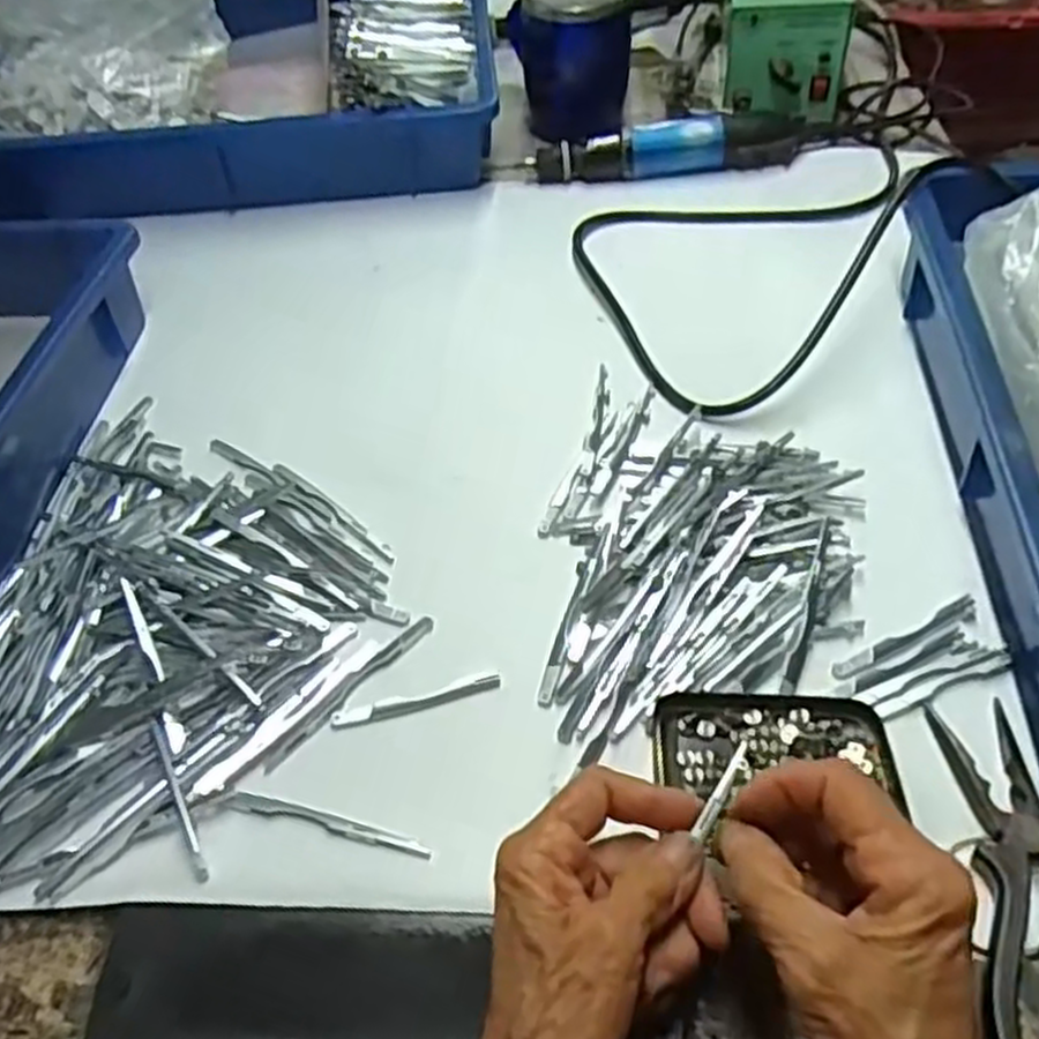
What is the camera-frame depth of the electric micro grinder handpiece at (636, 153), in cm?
70.4
